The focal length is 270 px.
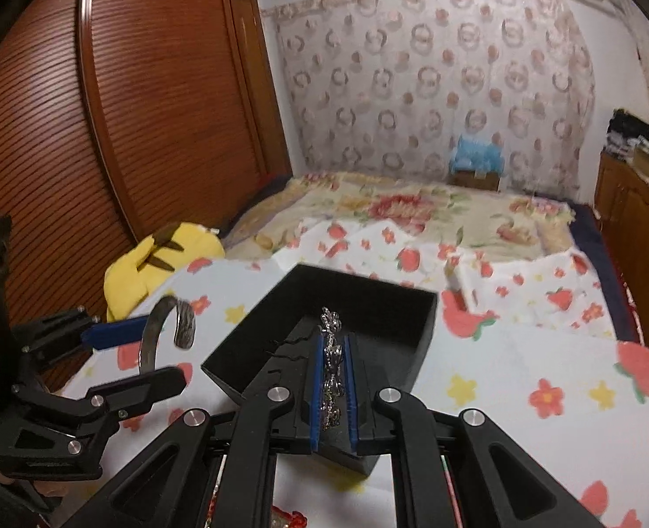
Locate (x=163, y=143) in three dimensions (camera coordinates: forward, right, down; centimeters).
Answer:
(77.3, -57.5, -43.5)

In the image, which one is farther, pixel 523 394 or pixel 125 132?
pixel 125 132

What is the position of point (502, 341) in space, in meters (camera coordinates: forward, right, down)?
(0.194, 0.157, 0.066)

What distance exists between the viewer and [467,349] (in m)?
0.198

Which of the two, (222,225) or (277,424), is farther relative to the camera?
(222,225)

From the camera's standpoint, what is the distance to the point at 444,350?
0.670 ft

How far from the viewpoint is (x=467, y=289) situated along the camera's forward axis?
1.749ft

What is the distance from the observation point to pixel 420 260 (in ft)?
2.330

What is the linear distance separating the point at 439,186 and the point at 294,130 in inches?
57.63

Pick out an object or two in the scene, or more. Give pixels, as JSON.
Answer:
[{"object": "silver chain", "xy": [331, 366]}]

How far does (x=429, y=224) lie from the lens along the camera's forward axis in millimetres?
920

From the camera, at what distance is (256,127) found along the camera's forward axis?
1152mm

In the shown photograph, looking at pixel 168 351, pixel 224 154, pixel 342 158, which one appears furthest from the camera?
pixel 342 158

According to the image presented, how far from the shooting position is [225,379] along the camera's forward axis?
0.611 feet

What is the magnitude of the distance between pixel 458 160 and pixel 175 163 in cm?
167.3

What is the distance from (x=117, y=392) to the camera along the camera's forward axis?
0.290ft

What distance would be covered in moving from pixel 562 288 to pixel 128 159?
1.325 metres

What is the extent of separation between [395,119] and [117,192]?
1.751 m
